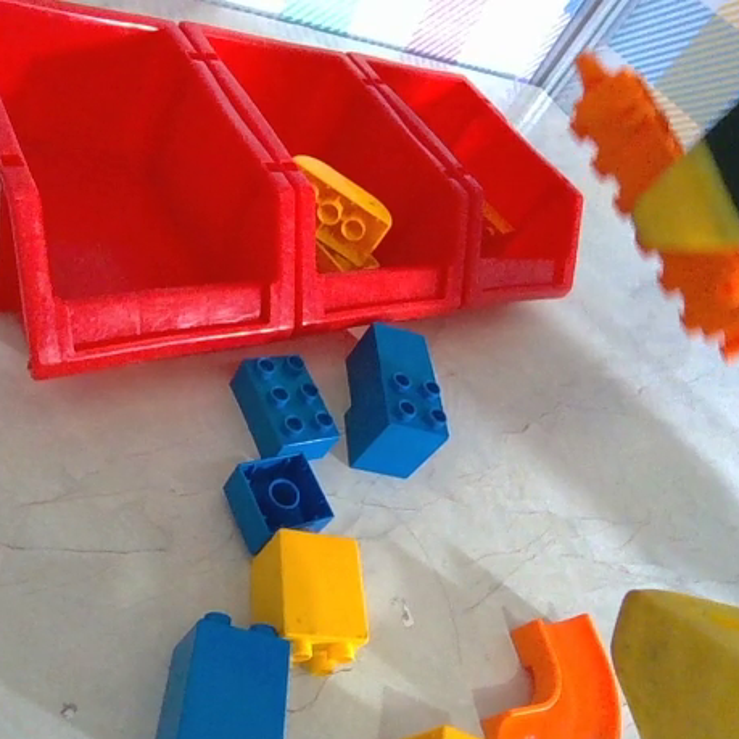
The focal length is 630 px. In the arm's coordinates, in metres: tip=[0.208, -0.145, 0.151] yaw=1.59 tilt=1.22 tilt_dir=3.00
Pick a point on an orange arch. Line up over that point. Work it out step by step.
Orange arch: pixel (557, 691)
Spot straight below the gripper: below the image
Error right in the image ≈ 0.167 m
Error up in the image ≈ 0.040 m
Image right, in the arm's axes = (cos(yaw), sin(yaw)) = (cos(1.59), sin(1.59)) = (-0.019, 1.000)
Image up, in the arm's axes = (-sin(yaw), cos(yaw)) = (-1.000, -0.019)
Move = error right × image right + error up × image up = 0.167 × (-0.019, 1.000) + 0.040 × (-1.000, -0.019) = (-0.043, 0.166) m
New position = tip + move = (0.208, -0.145) + (-0.043, 0.166) = (0.165, 0.021) m
Length of the move = √((-0.043)² + 0.166²) = 0.171 m
Lined up already (within 0.02 m)? 0.171 ≥ 0.02, so no
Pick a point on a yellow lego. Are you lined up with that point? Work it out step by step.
Yellow lego: pixel (342, 210)
Spot straight below the gripper: below the image
Error right in the image ≈ 0.066 m
Error up in the image ≈ 0.265 m
Image right, in the arm's axes = (cos(yaw), sin(yaw)) = (cos(1.59), sin(1.59)) = (-0.019, 1.000)
Image up, in the arm's axes = (-sin(yaw), cos(yaw)) = (-1.000, -0.019)
Move = error right × image right + error up × image up = 0.066 × (-0.019, 1.000) + 0.265 × (-1.000, -0.019) = (-0.266, 0.061) m
New position = tip + move = (0.208, -0.145) + (-0.266, 0.061) = (-0.058, -0.084) m
Length of the move = √((-0.266)² + 0.061²) = 0.273 m
Lined up (within 0.02 m)? 0.273 ≥ 0.02, so no
